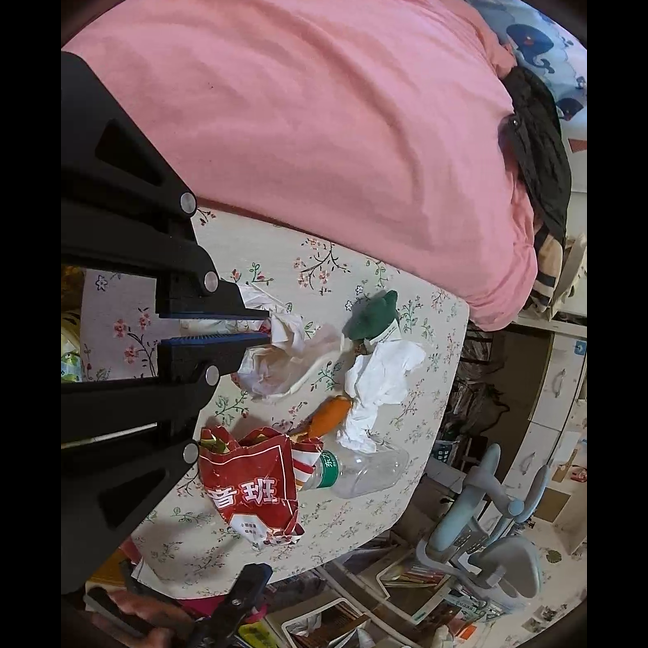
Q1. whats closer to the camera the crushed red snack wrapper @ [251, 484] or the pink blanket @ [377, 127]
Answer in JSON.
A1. {"result": "pink blanket"}

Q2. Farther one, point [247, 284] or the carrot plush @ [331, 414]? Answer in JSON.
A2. {"result": "carrot plush @ [331, 414]"}

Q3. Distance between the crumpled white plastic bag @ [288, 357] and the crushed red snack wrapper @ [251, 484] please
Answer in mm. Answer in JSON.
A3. {"result_mm": 118}

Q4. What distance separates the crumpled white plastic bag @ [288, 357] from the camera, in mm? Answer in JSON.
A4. {"result_mm": 129}

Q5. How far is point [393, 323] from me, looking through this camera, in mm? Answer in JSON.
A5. {"result_mm": 225}

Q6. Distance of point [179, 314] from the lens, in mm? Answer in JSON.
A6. {"result_mm": 65}

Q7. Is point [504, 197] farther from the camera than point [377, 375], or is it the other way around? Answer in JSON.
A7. {"result": "point [504, 197]"}

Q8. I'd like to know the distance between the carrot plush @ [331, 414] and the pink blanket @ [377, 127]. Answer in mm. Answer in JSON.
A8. {"result_mm": 240}

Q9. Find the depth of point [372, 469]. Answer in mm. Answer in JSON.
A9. {"result_mm": 218}

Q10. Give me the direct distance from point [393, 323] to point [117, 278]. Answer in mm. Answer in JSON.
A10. {"result_mm": 219}

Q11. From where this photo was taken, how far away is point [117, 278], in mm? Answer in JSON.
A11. {"result_mm": 111}

